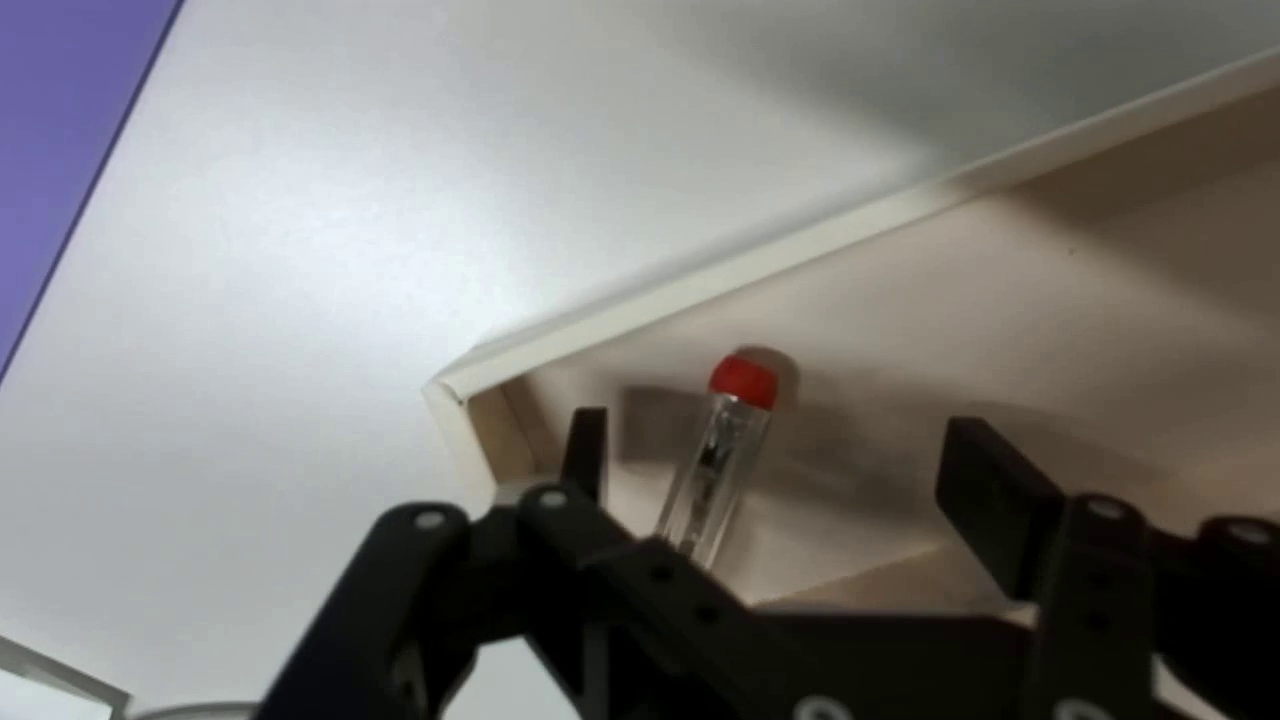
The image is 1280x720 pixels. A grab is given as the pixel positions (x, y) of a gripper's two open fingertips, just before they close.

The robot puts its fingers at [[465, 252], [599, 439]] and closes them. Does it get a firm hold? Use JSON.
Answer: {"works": true}

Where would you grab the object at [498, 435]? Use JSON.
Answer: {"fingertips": [[526, 272], [610, 392]]}

